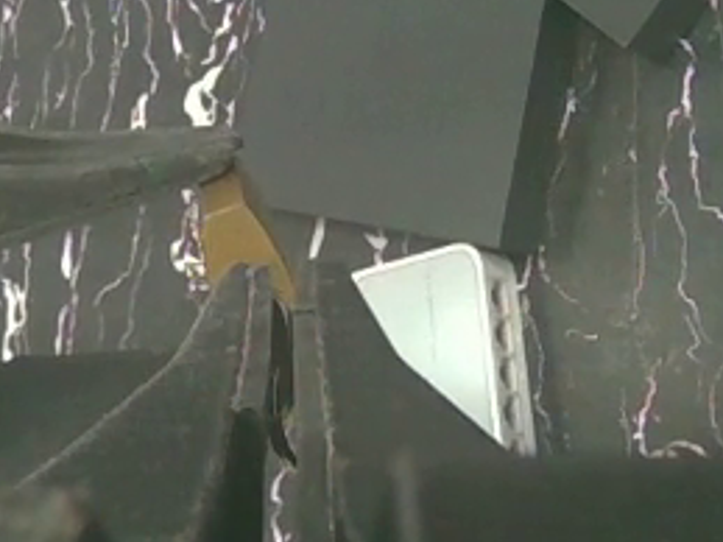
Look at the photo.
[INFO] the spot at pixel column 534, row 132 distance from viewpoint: 46.1 centimetres
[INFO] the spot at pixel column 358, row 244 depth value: 53.6 centimetres
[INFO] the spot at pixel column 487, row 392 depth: 45.5 centimetres
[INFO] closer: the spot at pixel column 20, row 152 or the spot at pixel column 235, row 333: the spot at pixel column 235, row 333
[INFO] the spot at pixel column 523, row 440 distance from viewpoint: 45.8 centimetres
